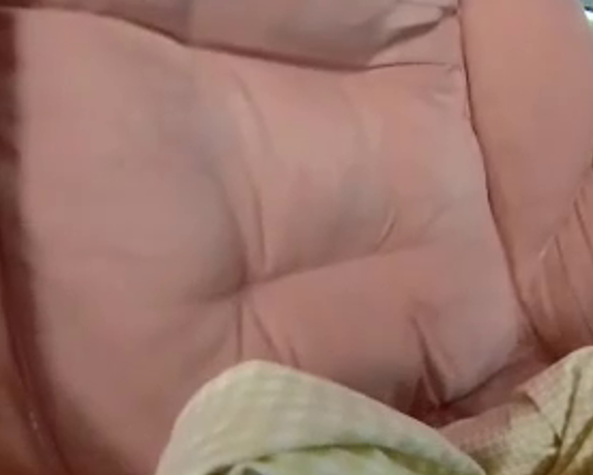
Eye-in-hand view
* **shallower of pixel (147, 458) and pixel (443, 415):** Pixel (147, 458).
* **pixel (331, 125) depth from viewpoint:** 233 millimetres.
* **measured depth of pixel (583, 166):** 244 millimetres.
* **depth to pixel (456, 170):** 267 millimetres.
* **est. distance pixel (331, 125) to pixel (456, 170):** 115 millimetres.
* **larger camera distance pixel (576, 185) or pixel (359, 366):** Pixel (576, 185).
